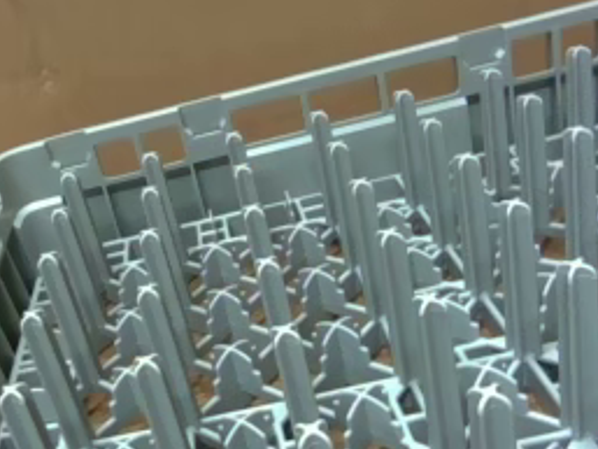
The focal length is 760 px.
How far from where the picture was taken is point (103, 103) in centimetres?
57.4

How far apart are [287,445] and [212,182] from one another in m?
0.221

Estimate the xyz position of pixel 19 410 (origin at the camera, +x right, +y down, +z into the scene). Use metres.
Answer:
(-0.103, 0.069, 0.268)

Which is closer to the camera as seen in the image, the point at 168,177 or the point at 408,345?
the point at 408,345

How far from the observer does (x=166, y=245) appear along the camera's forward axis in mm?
467

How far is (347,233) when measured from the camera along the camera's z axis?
47.2 cm

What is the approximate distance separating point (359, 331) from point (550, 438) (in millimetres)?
116

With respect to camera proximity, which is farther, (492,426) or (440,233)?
(440,233)

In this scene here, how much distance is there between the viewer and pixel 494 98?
1.631ft

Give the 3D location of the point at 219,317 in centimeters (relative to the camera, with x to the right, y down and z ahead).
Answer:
(-4.4, 5.1, 41.6)

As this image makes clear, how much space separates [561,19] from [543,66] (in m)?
0.036

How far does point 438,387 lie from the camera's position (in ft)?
0.970

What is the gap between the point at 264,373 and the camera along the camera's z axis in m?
0.386

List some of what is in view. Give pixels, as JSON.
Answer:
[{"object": "grey dish rack", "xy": [406, 378]}]

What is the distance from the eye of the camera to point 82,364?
382 millimetres

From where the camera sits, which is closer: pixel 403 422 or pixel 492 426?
pixel 492 426

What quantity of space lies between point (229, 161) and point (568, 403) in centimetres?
27.0

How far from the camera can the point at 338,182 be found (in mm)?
493
